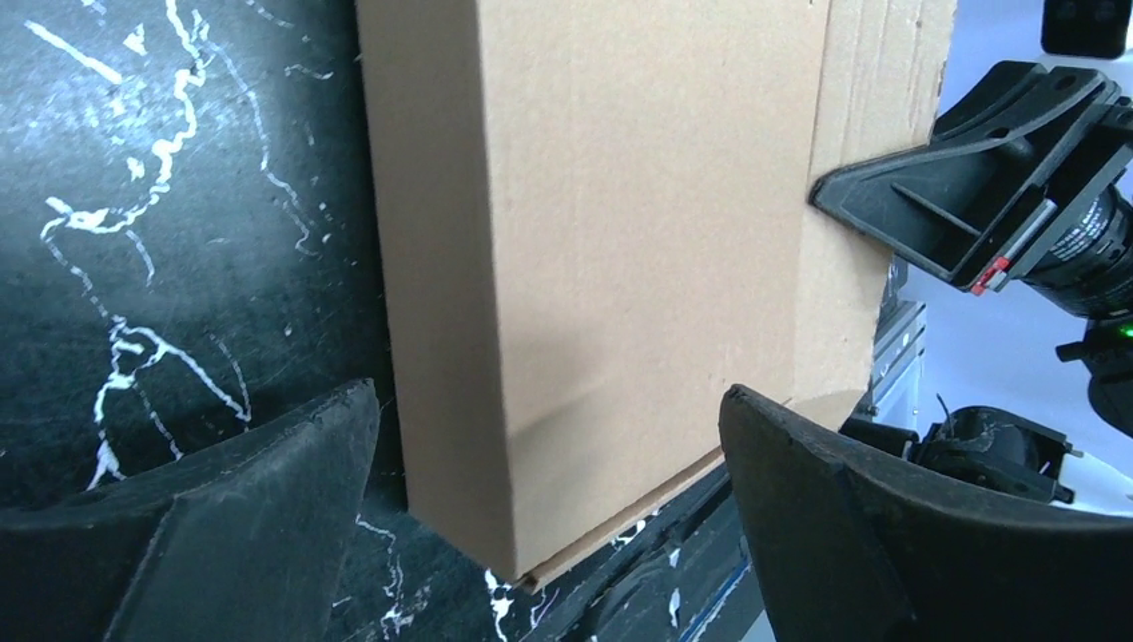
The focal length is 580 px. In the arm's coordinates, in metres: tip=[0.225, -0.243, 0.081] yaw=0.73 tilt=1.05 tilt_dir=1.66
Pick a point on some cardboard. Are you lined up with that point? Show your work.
Cardboard: at (607, 134)
Spot straight below the gripper: (517, 388)
Offset right in the picture ≈ 0.028 m
Offset up in the picture ≈ 0.070 m
Picture right, in the arm's axes = (cos(yaw), sin(yaw)) = (cos(0.73), sin(0.73)) = (0.745, 0.667)
Picture up, in the arm's axes = (-sin(yaw), cos(yaw)) = (-0.667, 0.745)
Move = offset right × picture right + offset up × picture up = 0.028 × (0.745, 0.667) + 0.070 × (-0.667, 0.745) = (-0.026, 0.071) m
New position = tip + move = (0.225, -0.243) + (-0.026, 0.071) = (0.199, -0.172) m
Length of the move = √((-0.026)² + 0.071²) = 0.076 m
Lined up (within 0.02 m)? 0.076 ≥ 0.02, so no
